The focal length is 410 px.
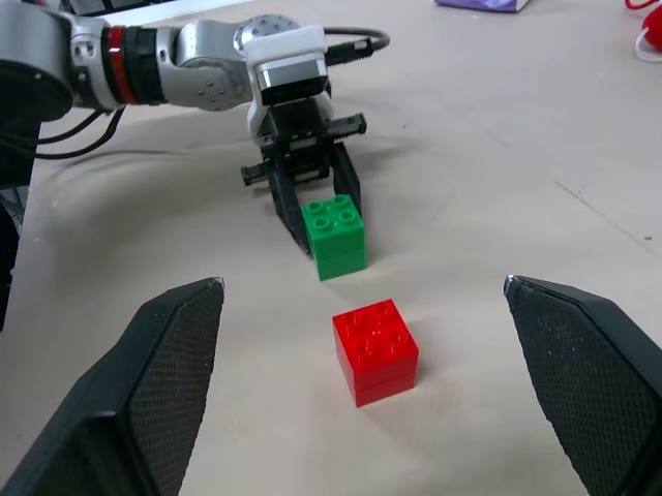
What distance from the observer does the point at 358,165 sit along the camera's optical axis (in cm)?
33.6

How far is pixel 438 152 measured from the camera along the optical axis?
0.342 m

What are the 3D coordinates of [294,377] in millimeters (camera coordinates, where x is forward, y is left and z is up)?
(207, 17, -66)

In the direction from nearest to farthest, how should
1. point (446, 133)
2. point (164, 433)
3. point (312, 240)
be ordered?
point (164, 433) < point (312, 240) < point (446, 133)

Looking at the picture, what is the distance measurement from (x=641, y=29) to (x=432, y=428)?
0.570 metres

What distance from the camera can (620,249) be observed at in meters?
0.250

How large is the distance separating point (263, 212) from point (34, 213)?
190 mm

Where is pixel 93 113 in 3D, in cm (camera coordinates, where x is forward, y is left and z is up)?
(40.2, 23.0, 13.2)

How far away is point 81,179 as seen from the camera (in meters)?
0.354

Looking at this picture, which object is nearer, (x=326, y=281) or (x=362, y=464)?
(x=362, y=464)

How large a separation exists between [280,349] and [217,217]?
4.93 inches

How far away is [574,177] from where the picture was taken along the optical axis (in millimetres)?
305

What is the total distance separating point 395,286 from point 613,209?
164 mm

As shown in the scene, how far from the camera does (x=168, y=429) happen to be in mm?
67

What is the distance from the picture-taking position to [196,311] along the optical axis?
3.20 inches

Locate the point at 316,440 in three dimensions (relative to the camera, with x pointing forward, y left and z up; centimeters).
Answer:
(18.4, 0.5, -8.7)

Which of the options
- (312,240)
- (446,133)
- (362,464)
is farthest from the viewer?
(446,133)

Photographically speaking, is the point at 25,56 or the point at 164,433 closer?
the point at 164,433

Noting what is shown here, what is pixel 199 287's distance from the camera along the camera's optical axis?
0.089m

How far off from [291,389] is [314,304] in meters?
0.054

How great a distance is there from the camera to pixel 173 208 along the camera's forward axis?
31.3 cm

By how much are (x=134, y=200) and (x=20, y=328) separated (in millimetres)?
121

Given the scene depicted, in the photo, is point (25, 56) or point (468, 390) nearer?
point (468, 390)
